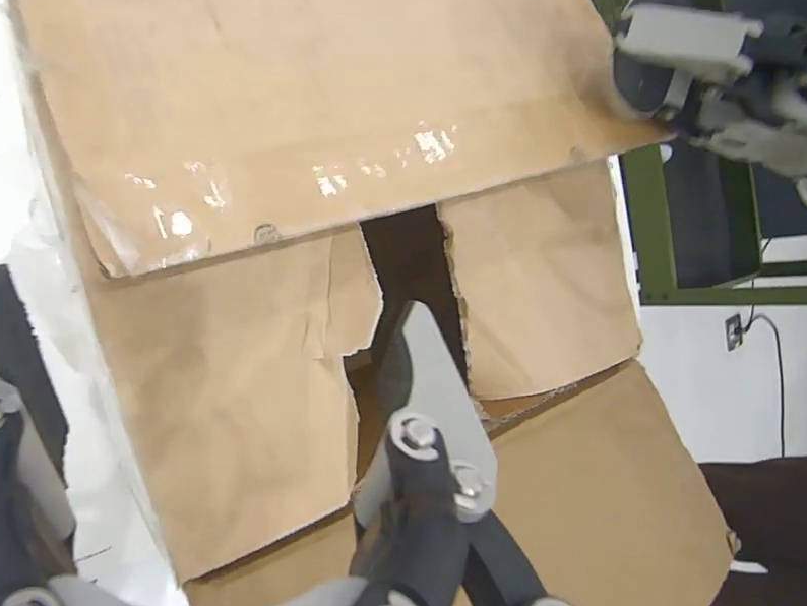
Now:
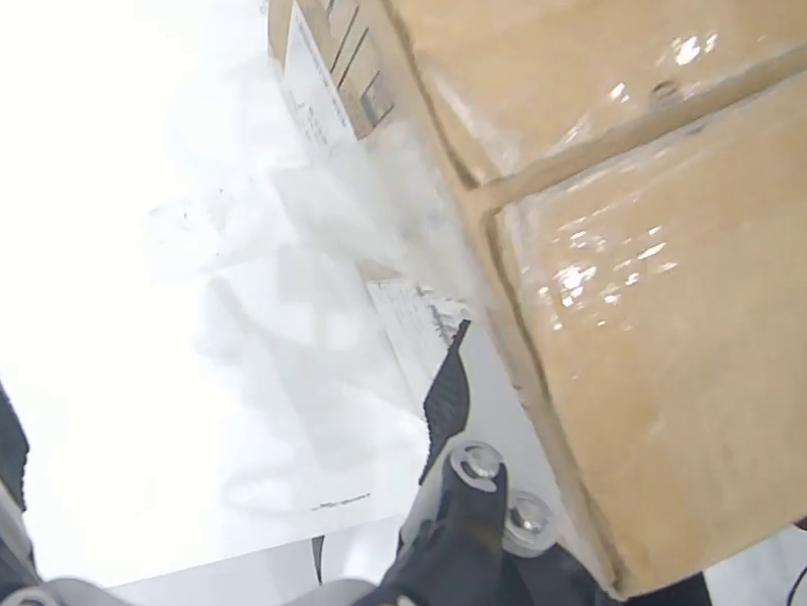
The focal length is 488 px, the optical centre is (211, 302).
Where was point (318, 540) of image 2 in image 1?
hidden
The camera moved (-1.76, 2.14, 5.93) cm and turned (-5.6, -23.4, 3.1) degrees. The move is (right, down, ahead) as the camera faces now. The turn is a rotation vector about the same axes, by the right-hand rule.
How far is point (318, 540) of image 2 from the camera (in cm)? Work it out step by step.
In image 1: hidden, so can't triangulate
Depth ≈ 32.0 cm
